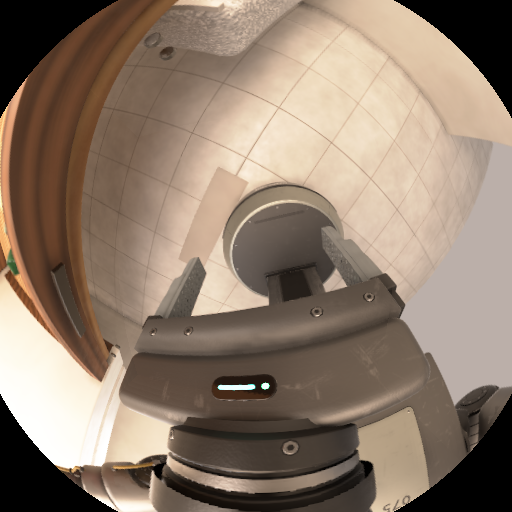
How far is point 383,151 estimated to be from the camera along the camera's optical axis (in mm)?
656

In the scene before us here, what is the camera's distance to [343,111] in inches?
22.69

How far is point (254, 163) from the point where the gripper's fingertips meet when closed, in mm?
731

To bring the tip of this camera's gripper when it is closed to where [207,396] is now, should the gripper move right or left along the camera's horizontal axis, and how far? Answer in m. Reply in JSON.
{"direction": "left", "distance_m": 0.018}

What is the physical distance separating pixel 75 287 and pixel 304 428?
1.279 ft

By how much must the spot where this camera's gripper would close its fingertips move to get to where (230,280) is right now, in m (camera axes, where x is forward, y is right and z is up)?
(0.940, -0.165, -0.158)

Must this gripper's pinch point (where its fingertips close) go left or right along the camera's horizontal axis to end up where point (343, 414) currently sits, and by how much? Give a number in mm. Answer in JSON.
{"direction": "right", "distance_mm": 17}

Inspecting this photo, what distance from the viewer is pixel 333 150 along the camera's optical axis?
0.691 metres

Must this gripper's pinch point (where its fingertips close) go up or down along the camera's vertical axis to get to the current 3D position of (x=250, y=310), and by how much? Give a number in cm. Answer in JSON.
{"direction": "down", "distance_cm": 2.5}

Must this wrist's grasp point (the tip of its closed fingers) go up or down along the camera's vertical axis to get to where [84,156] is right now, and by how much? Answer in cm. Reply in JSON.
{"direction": "up", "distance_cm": 13.7}

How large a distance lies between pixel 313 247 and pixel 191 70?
1.057 m

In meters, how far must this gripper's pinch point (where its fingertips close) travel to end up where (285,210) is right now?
0.492

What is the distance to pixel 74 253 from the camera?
0.636 ft

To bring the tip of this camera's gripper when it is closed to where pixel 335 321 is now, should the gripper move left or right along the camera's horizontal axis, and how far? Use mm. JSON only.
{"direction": "right", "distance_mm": 22}

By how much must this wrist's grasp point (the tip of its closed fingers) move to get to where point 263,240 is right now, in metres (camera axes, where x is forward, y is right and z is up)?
(0.516, 0.025, 0.056)

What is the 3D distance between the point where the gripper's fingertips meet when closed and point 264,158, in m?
0.735

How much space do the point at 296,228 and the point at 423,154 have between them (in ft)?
3.496

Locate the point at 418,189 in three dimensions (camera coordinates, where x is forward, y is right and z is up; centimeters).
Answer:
(73.3, 106.2, 43.4)

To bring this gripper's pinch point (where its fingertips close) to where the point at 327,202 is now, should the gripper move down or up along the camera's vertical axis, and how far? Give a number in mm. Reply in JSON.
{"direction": "up", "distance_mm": 212}

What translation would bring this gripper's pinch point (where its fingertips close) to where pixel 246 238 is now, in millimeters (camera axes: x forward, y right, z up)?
(512, -40, 63)
